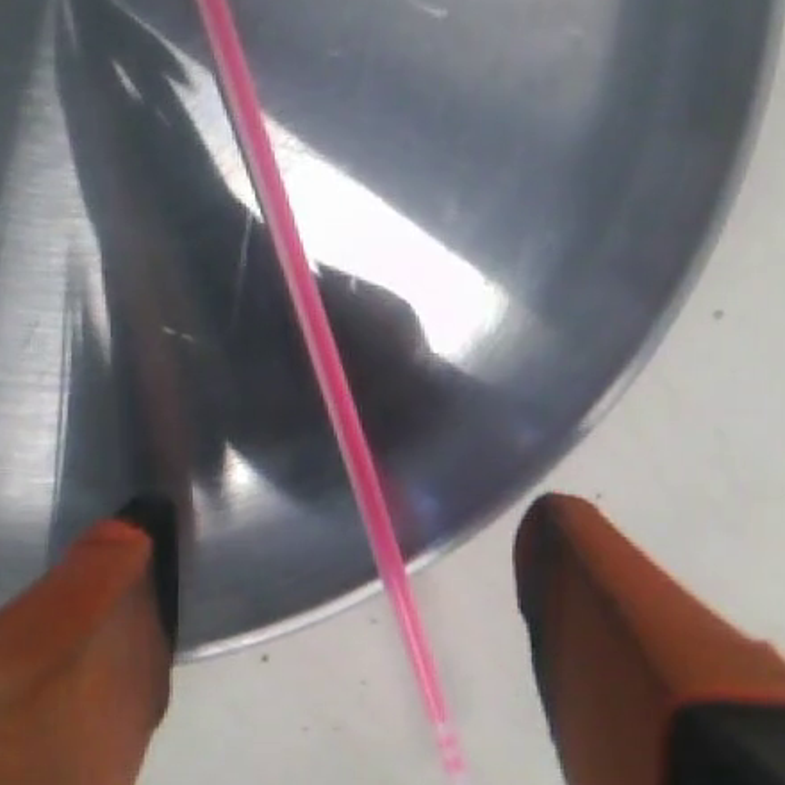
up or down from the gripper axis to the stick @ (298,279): up
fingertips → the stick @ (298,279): 66 millimetres
